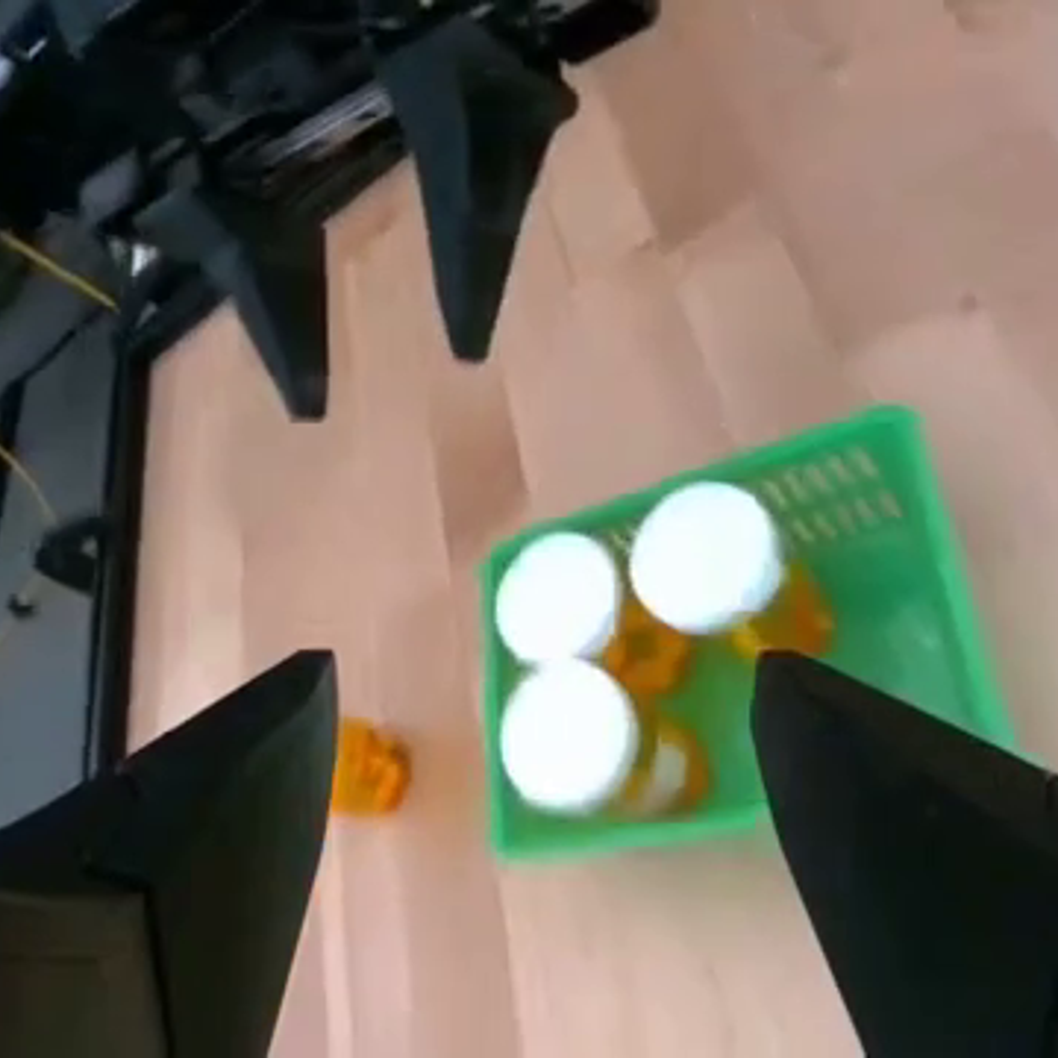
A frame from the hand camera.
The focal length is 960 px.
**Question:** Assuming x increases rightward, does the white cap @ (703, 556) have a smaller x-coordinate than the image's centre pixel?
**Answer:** No

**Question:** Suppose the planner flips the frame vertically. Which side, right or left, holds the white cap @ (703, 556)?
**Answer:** Right

